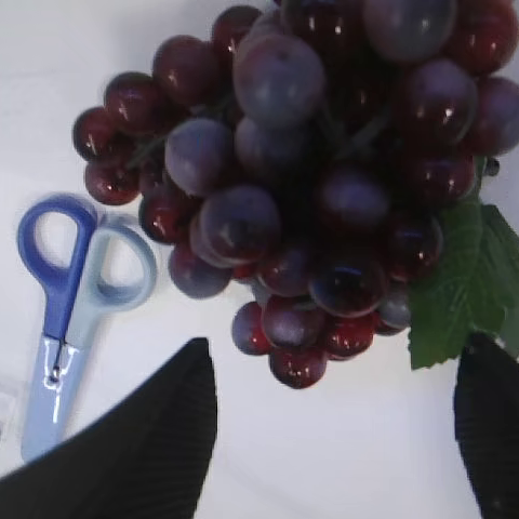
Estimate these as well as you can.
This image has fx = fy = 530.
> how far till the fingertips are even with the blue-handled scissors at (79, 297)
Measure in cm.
about 7.8cm
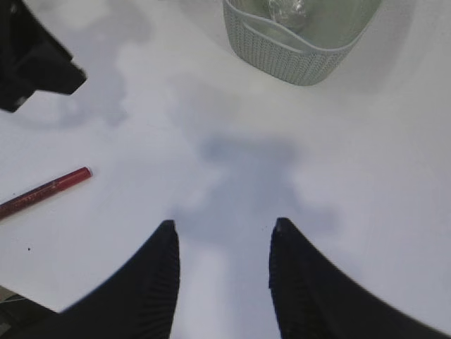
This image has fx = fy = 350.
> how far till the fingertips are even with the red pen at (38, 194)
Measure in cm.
about 21.2cm
